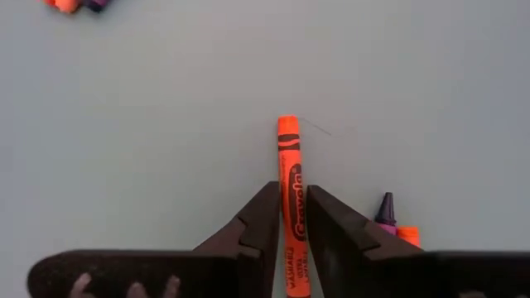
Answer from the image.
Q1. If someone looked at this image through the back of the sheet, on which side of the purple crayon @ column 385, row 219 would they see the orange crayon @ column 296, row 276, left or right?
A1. Right.

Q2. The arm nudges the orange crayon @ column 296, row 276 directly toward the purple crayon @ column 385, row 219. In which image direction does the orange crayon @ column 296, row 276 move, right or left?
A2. Right.

